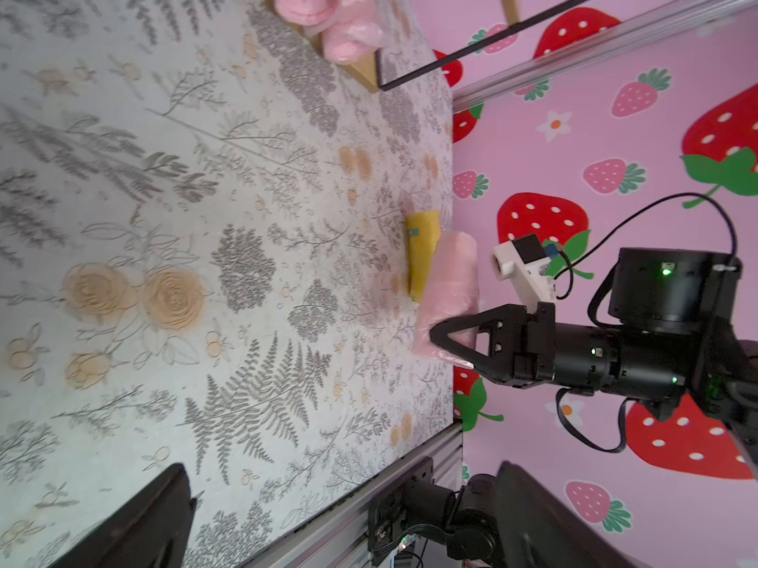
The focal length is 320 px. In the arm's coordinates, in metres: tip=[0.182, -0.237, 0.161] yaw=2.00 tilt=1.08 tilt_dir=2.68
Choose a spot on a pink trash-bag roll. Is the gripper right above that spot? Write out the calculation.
Pink trash-bag roll: at (450, 292)
Where the gripper would land: (128, 410)
Offset right in the image ~ 0.256 m
Offset up in the image ~ 0.082 m
Image right, in the arm's axes = (cos(yaw), sin(yaw)) = (cos(2.00), sin(2.00)) = (-0.416, 0.909)
Image up, in the arm's axes = (-sin(yaw), cos(yaw)) = (-0.909, -0.416)
Move = offset right * image right + offset up * image up = 0.256 * (-0.416, 0.909) + 0.082 * (-0.909, -0.416) = (-0.181, 0.199) m
Goal = tip + move = (0.182, -0.237) + (-0.181, 0.199) = (0.001, -0.038) m
Distance to move = sqrt((-0.181)**2 + 0.199**2) = 0.269 m
Lined up (within 0.02 m)? 0.269 >= 0.02, so no
